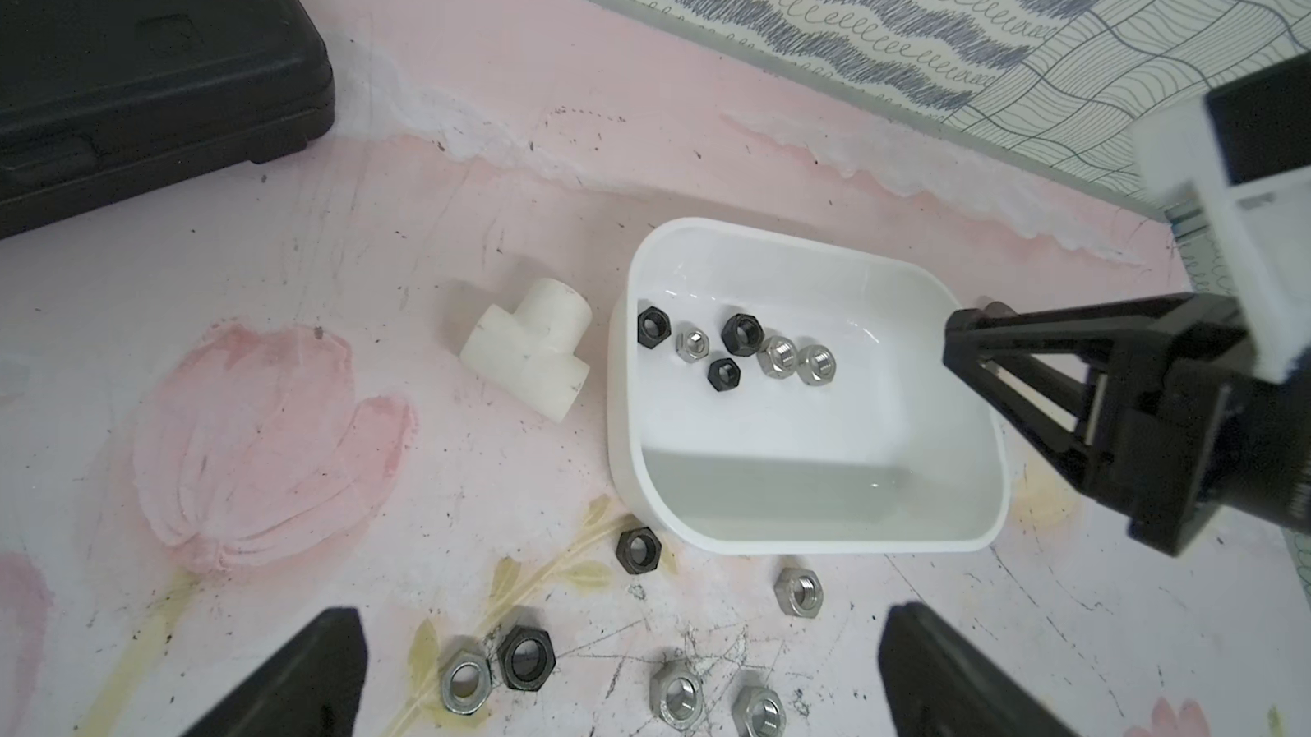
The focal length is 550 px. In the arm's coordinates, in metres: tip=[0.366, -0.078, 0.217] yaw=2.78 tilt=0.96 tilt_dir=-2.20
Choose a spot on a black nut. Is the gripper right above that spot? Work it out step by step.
Black nut: at (527, 656)
Where the gripper would land: (484, 619)
Offset right in the image ~ 0.021 m
Offset up in the image ~ -0.014 m
Image right, in the arm's axes = (cos(yaw), sin(yaw)) = (cos(2.78), sin(2.78)) = (-0.935, 0.354)
Image up, in the arm's axes = (-sin(yaw), cos(yaw)) = (-0.354, -0.935)
Move = offset right * image right + offset up * image up = 0.021 * (-0.935, 0.354) + (-0.014) * (-0.354, -0.935) = (-0.015, 0.021) m
Target = tip + move = (0.366, -0.078) + (-0.015, 0.021) = (0.351, -0.057) m
Length of the move = sqrt((-0.015)**2 + 0.021**2) = 0.026 m
Lined up (within 0.02 m)? 0.026 >= 0.02, so no
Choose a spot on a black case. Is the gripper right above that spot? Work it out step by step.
Black case: at (83, 43)
Where the gripper would land: (484, 619)
Offset right in the image ~ -0.192 m
Offset up in the image ~ 0.202 m
Image right, in the arm's axes = (cos(yaw), sin(yaw)) = (cos(2.78), sin(2.78)) = (-0.935, 0.354)
Image up, in the arm's axes = (-sin(yaw), cos(yaw)) = (-0.354, -0.935)
Move = offset right * image right + offset up * image up = -0.192 * (-0.935, 0.354) + 0.202 * (-0.354, -0.935) = (0.108, -0.257) m
Target = tip + move = (0.366, -0.078) + (0.108, -0.257) = (0.474, -0.335) m
Length of the move = sqrt(0.108**2 + (-0.257)**2) = 0.279 m
Lined up (within 0.02 m)? 0.279 >= 0.02, so no
